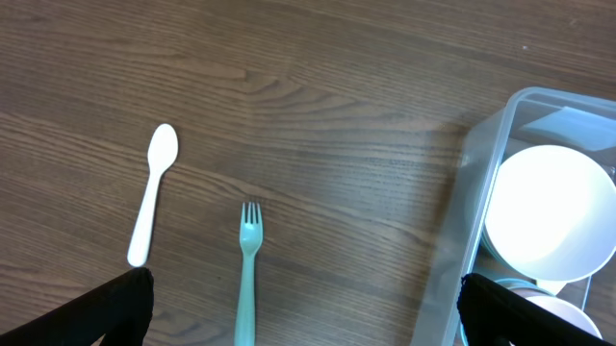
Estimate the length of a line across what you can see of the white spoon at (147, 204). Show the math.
Actual size ≈ 15.6 cm
Edge pixels: (130, 263), (170, 126)
Size in the image = sqrt((170 - 130)^2 + (263 - 126)^2) = 143 px
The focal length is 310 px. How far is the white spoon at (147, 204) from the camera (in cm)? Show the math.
Depth = focal length * actual size / size in the image = 310 * 15.6 / 143 = 33.8 cm
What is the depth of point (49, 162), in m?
0.358
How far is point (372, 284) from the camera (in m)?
0.335
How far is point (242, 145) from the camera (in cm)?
35.2
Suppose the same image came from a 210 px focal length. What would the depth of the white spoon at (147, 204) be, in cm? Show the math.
Depth = focal length * actual size / size in the image = 210 * 15.6 / 143 = 22.9 cm
